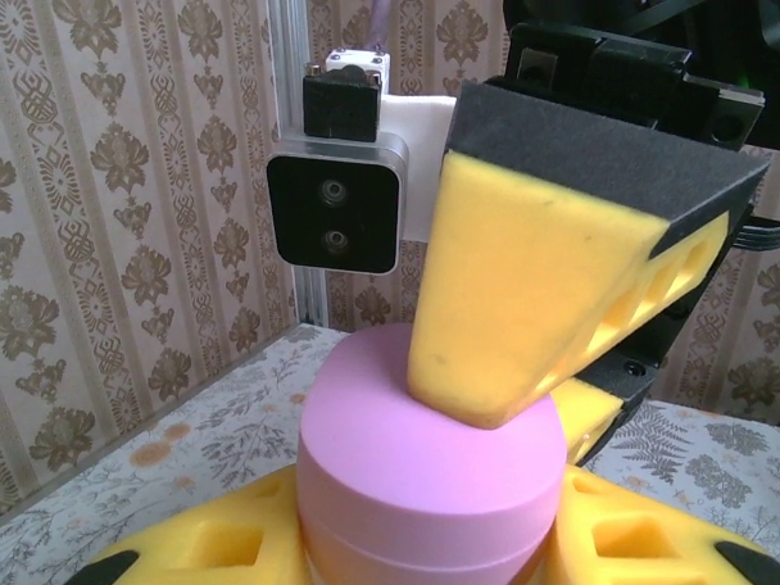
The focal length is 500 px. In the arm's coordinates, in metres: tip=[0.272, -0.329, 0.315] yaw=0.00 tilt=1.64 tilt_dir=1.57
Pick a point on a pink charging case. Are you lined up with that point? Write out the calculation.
Pink charging case: pixel (429, 509)
Spot straight below the gripper: (424, 491)
Offset right in the image ≈ 0.000 m
Offset up in the image ≈ -0.026 m
Image right, in the arm's axes = (cos(yaw), sin(yaw)) = (cos(0.00), sin(0.00)) = (1.000, 0.000)
Image up, in the arm's axes = (-sin(yaw), cos(yaw)) = (0.000, 1.000)
Move = offset right * image right + offset up * image up = 0.000 * (1.000, 0.000) + (-0.026) * (0.000, 1.000) = (0.000, -0.026) m
Target = tip + move = (0.272, -0.329) + (0.000, -0.026) = (0.272, -0.355) m
Distance to move = sqrt(0.000^2 + (-0.026)^2) = 0.026 m
Lined up (within 0.02 m)? 0.026 >= 0.02, so no
